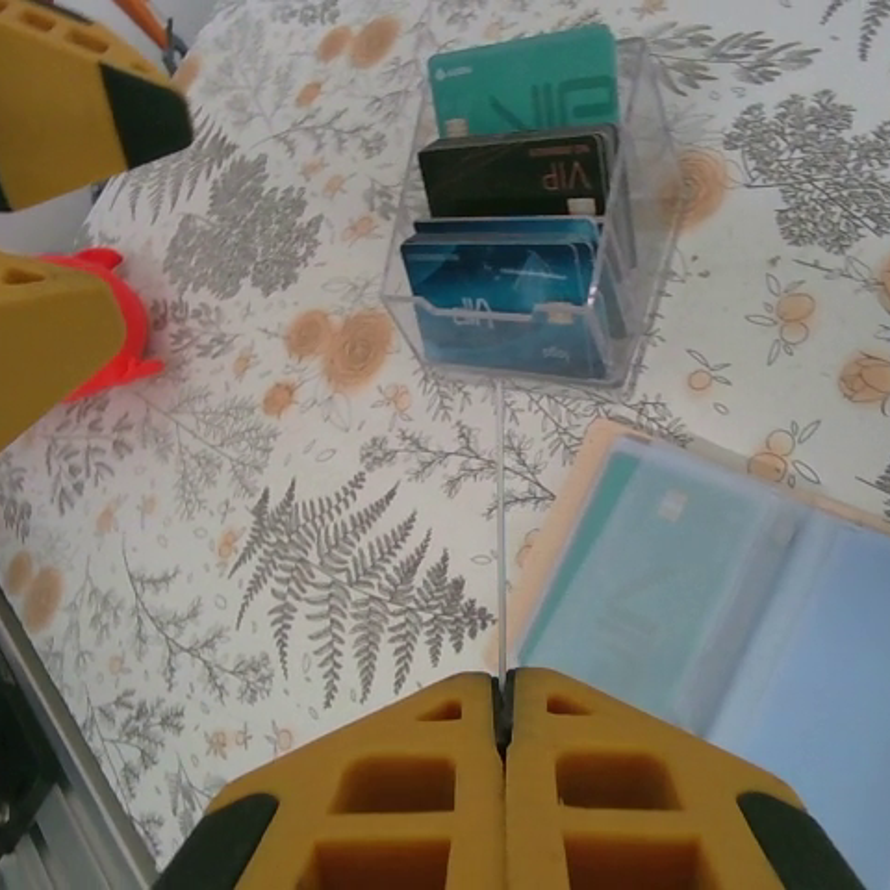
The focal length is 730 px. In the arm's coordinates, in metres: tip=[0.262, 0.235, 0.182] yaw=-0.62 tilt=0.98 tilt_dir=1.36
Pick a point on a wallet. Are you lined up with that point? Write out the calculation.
Wallet: pixel (876, 662)
Spot straight below the gripper: (768, 735)
Error right in the image ≈ 0.033 m
Error up in the image ≈ 0.019 m
Image right, in the arm's axes = (cos(yaw), sin(yaw)) = (cos(-0.62), sin(-0.62)) = (0.814, -0.581)
Image up, in the arm's axes = (-sin(yaw), cos(yaw)) = (0.581, 0.814)
Move = error right · image right + error up · image up = 0.033 · (0.814, -0.581) + 0.019 · (0.581, 0.814) = (0.038, -0.004) m
Target = tip + move = (0.262, 0.235) + (0.038, -0.004) = (0.300, 0.231) m
Length of the move = √(0.038² + (-0.004)²) = 0.038 m
Lined up (within 0.02 m)? 0.038 ≥ 0.02, so no
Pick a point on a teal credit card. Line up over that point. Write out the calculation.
Teal credit card: pixel (555, 78)
Spot straight below the gripper: (768, 735)
Error right in the image ≈ -0.033 m
Error up in the image ≈ 0.231 m
Image right, in the arm's axes = (cos(yaw), sin(yaw)) = (cos(-0.62), sin(-0.62)) = (0.814, -0.581)
Image up, in the arm's axes = (-sin(yaw), cos(yaw)) = (0.581, 0.814)
Move = error right · image right + error up · image up = -0.033 · (0.814, -0.581) + 0.231 · (0.581, 0.814) = (0.107, 0.207) m
Target = tip + move = (0.262, 0.235) + (0.107, 0.207) = (0.369, 0.442) m
Length of the move = √(0.107² + 0.207²) = 0.233 m
Lined up to begin with (within 0.02 m)? 0.233 ≥ 0.02, so no
